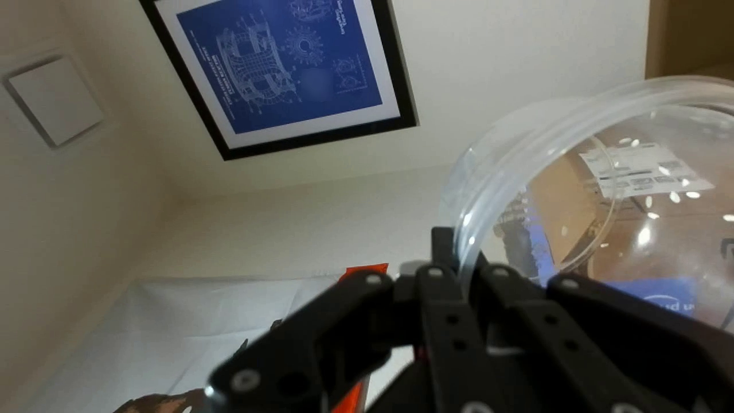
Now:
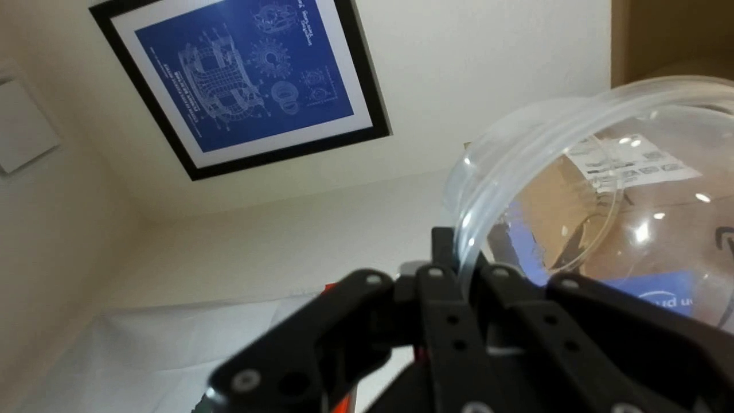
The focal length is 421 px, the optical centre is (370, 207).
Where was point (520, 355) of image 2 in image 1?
on the gripper
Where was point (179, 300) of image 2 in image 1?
[209, 274]
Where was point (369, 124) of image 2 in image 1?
[397, 114]
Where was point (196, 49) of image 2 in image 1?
[233, 33]
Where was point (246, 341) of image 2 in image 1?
[269, 316]
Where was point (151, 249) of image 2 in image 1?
[183, 223]
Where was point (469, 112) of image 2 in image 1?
[497, 106]
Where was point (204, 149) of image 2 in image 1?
[237, 131]
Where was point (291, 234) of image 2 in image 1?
[316, 218]
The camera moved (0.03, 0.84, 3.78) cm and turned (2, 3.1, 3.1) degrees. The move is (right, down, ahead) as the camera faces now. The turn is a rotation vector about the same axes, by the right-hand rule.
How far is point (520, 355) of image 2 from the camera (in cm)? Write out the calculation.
In image 1: it moves with the camera, so can't triangulate
Estimated depth ~ 9.5 cm
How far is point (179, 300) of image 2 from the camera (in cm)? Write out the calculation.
In image 1: (209, 274)
Lens distortion: small
With the camera's turn undone = (209, 274) rotated by (-2, -3.1, -3.1) degrees = (186, 300)
Shift in x = 186 - 179 = 7 px, too small to triangulate
Estimated depth ~ 119.9 cm
